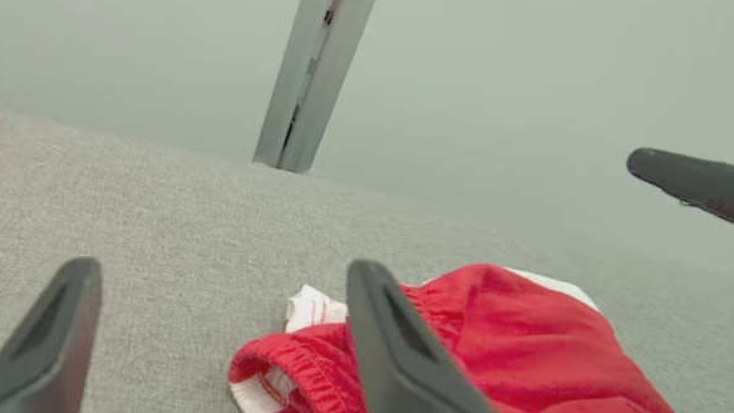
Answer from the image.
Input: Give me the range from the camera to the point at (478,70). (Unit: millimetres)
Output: 787 mm
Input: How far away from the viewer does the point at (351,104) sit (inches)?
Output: 30.2 in
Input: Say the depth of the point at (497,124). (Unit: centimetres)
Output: 83.1 cm
